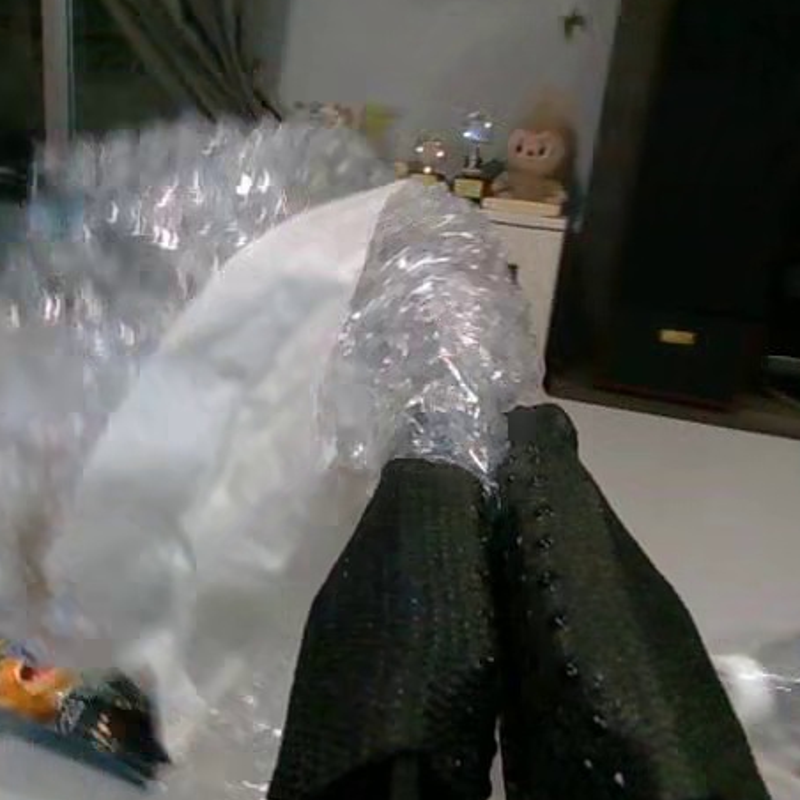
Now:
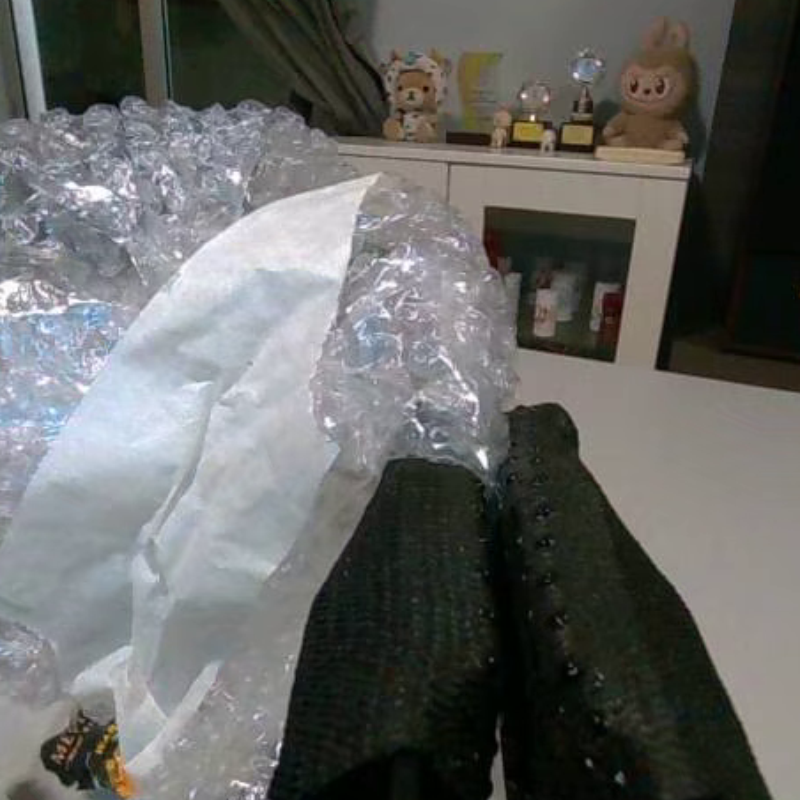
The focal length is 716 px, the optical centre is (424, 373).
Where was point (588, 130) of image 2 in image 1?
[478, 183]
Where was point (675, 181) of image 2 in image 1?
[553, 231]
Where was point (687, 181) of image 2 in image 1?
[563, 232]
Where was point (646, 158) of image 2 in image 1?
[528, 210]
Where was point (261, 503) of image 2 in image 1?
moved
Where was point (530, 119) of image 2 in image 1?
[425, 171]
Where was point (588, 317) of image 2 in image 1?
hidden
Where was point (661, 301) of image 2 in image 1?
[538, 341]
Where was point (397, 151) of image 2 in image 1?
hidden
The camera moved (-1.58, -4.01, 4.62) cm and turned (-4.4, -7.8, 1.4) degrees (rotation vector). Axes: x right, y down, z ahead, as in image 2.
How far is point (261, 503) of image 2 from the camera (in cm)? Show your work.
In image 1: it moved, so can't triangulate
Depth ≈ 10.1 cm
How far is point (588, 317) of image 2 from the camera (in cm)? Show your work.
In image 1: hidden, so can't triangulate
Depth ≈ 117.6 cm
